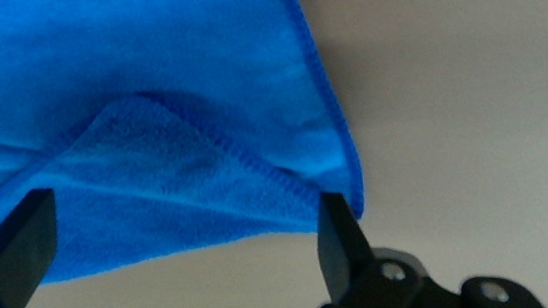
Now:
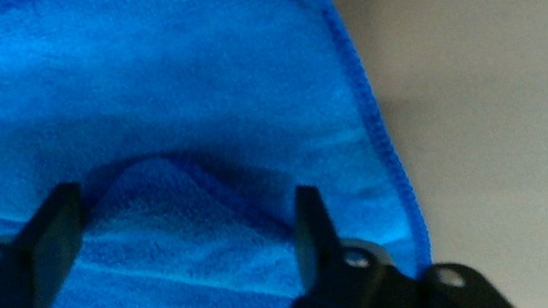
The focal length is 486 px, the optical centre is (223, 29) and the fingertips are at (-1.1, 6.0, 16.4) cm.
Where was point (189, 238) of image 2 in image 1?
[164, 156]
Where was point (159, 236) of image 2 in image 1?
[137, 157]
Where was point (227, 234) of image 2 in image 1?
[194, 151]
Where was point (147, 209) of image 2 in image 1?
[128, 132]
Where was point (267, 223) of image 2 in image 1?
[227, 143]
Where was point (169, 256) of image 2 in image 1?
[146, 172]
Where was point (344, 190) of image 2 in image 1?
[291, 122]
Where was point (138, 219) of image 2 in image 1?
[119, 143]
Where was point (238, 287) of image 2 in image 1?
[202, 203]
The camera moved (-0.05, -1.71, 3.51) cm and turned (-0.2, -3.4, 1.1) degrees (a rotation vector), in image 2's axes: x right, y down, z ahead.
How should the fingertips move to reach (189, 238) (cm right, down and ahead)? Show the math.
In image 1: (164, 156)
Lens distortion: small
Corrected for the turn = (164, 156) rotated by (0.2, 3.4, -1.1) degrees = (196, 154)
Parallax in y = 154 - 238 = -84 px
Pixels from centre = 154 - 29 = 125 px
Depth = (focal length * move down - pixels from centre * move ahead) / parallax = (486 * (-1.71) - 125 * 3.51) / (-84) = (-831.06 - 438.75) / (-84) = -1269.81 / (-84) = 15.1 cm
Right of the camera = (x - centre x) * depth / focal length = (189 - 223) * 15.1 / 486 = -1.1 cm
Down from the camera = (y - centre y) * depth / focal length = (238 - 29) * 15.1 / 486 = 6.5 cm
Offset = (right, down, depth) - fingertips = (-1.1, 6.5, 15.1) - (-1.1, 6.0, 16.4) = (0.0, 0.5, -1.3) cm
Between the fingers? yes
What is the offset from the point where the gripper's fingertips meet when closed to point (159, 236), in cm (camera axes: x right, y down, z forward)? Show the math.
In image 1: (137, 157)
Lens distortion: small
Corrected for the turn = (137, 157) rotated by (0.2, 3.4, -1.1) degrees = (169, 155)
Parallax in y = 155 - 236 = -81 px
Pixels from centre = 155 - 29 = 126 px
Depth = (focal length * move down - pixels from centre * move ahead) / parallax = (486 * (-1.71) - 126 * 3.51) / (-81) = (-831.06 - 442.26) / (-81) = -1273.32 / (-81) = 15.7 cm
Right of the camera = (x - centre x) * depth / focal length = (159 - 223) * 15.7 / 486 = -2.1 cm
Down from the camera = (y - centre y) * depth / focal length = (236 - 29) * 15.7 / 486 = 6.7 cm
Offset = (right, down, depth) - fingertips = (-2.1, 6.7, 15.7) - (-1.1, 6.0, 16.4) = (-1.0, 0.7, -0.7) cm
Between the fingers? yes
